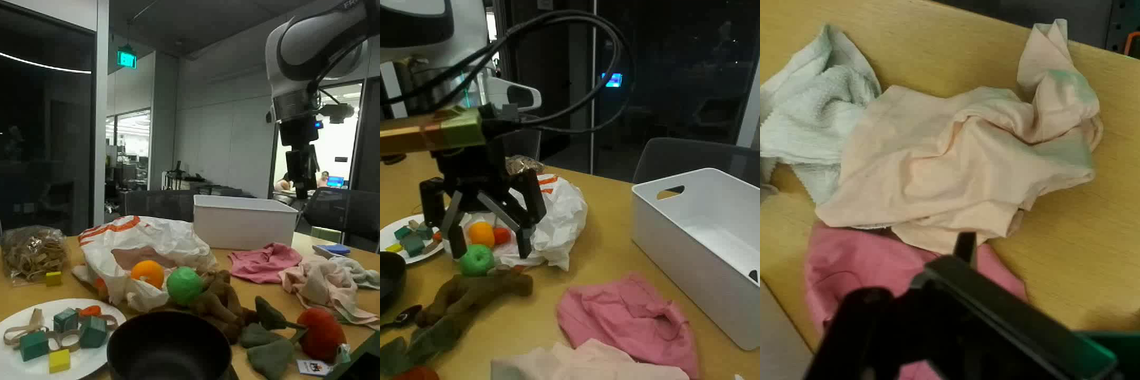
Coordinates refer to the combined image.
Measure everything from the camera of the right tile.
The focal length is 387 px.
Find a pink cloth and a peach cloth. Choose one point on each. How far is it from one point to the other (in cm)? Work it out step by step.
Pink cloth: at (875, 259), depth ≈ 44.9 cm
Peach cloth: at (969, 157), depth ≈ 36.6 cm
Offset in the image plane ≈ 16.1 cm
Depth offset = 44.9 - 36.6 = 8.3 cm
Straight-line distance = √(offset in the image plane² + depth offset²) = √(16.1² + 8.3²) = 18.1 cm
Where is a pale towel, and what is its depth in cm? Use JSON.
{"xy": [811, 116], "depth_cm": 41.5}
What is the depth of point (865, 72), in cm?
43.2
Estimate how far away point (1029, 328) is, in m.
0.085
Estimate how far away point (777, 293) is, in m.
0.501
